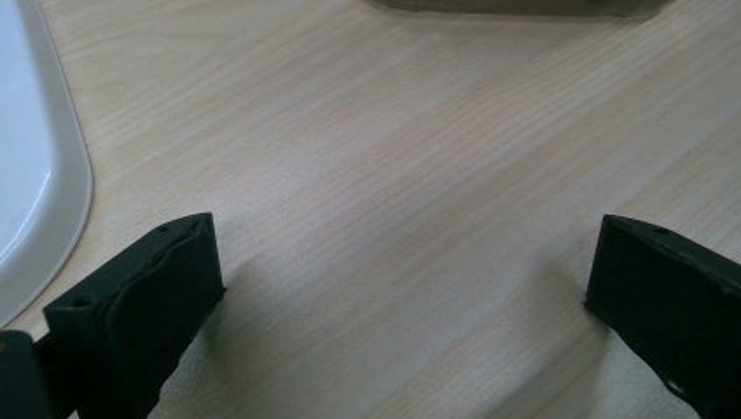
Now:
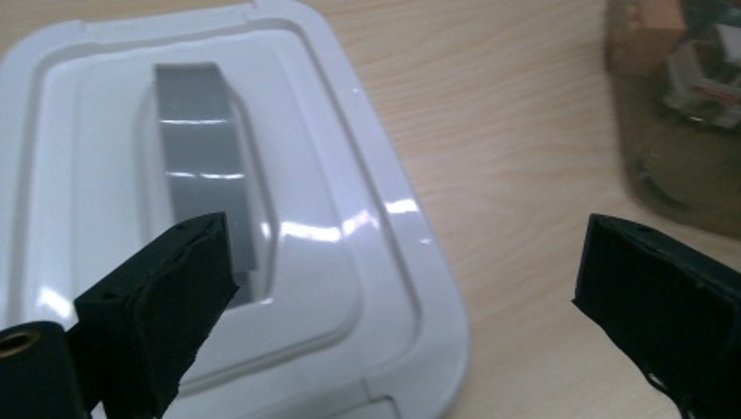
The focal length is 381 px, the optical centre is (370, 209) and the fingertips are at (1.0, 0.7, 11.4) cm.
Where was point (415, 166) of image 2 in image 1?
[72, 22]
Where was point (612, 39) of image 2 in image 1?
out of view
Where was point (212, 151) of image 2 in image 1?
out of view
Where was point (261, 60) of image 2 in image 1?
out of view
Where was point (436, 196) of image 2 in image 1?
[93, 49]
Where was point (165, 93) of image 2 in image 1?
out of view
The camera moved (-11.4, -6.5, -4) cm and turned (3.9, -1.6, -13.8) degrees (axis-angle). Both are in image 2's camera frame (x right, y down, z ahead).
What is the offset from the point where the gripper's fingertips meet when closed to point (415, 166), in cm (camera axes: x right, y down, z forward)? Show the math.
Same point in image 1: (72, 22)
Lens distortion: small
Corrected for the turn = (72, 22) rotated by (-3.9, 1.6, 13.8) degrees = (146, -4)
Disparity in x = 146 - 415 = -269 px
Pixels from centre = 146 - 370 = -224 px
Depth = (focal length · move right - pixels from centre · move ahead) / disparity = (381 · (-11.4) - (-224) · (-4)) / (-269) = (-4343.4 - 896) / (-269) = -5239.4 / (-269) = 19.5 cm
Right of the camera = (x - centre x) · depth / focal length = (415 - 370) · 19.5 / 381 = 2.3 cm
Down from the camera = (y - centre y) · depth / focal length = (166 - 209) · 19.5 / 381 = -2.2 cm
Offset = (right, down, depth) - fingertips = (2.3, -2.2, 19.5) - (1.0, 0.7, 11.4) = (1.3, -2.9, 8.1) cm
If I closed now, would that point be between the fingertips? no
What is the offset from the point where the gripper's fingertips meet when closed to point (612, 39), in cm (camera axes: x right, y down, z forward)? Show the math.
Same point in image 1: out of view, so can't triangulate
Depth ≈ 24.8 cm
Right of the camera ≈ 15.9 cm
Down from the camera ≈ -11.3 cm
Offset = (right, down, depth) - fingertips = (15.9, -11.3, 24.8) - (1.0, 0.7, 11.4) = (14.9, -12.0, 13.4) cm
If I closed now, would that point be between the fingertips? no
